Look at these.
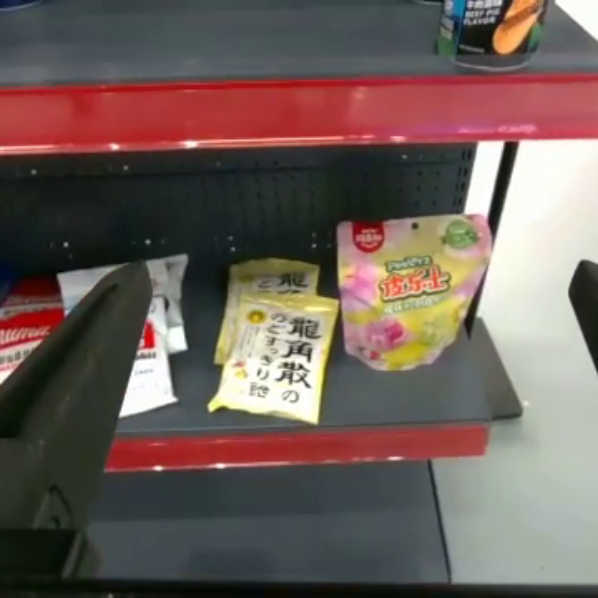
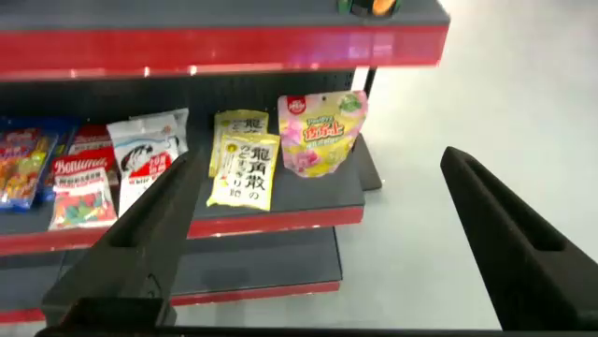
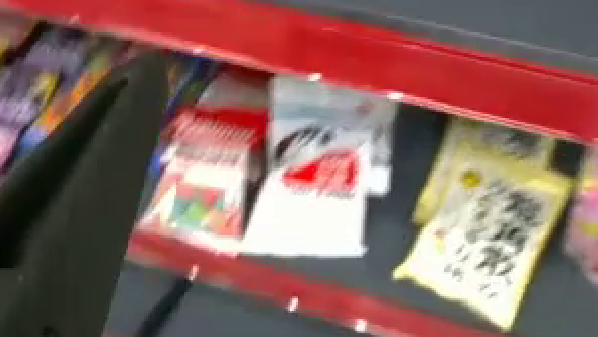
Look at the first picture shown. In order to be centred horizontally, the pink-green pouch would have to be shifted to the left.
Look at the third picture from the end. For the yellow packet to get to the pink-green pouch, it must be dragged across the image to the right.
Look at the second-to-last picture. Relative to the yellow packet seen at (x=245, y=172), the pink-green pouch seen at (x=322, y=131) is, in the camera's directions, 15.9 cm right, 7.9 cm up and 6.6 cm back.
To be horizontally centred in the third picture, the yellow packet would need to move left.
